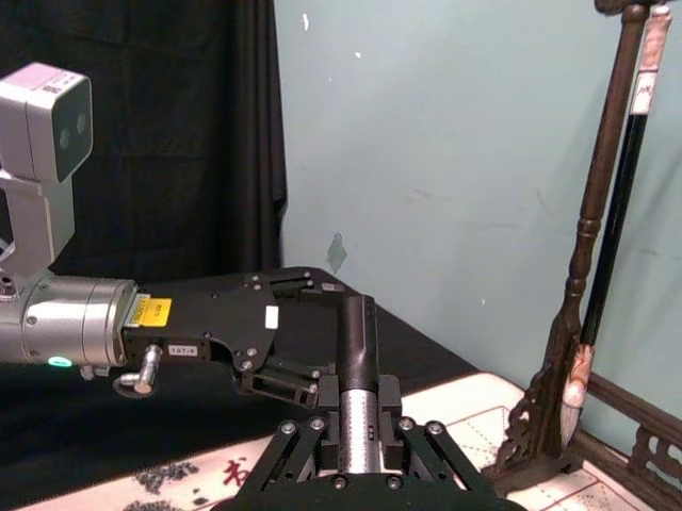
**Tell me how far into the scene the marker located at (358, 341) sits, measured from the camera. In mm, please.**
165 millimetres.

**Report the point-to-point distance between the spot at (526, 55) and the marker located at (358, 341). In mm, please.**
370 millimetres.

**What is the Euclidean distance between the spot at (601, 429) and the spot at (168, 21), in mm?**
871 millimetres.

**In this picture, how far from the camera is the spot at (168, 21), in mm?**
748 millimetres.

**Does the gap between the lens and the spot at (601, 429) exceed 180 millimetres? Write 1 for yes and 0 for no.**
1

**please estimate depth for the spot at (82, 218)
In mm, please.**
734 millimetres.

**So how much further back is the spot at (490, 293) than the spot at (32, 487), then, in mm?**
164 millimetres.

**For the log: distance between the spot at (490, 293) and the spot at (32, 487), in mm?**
436 millimetres.

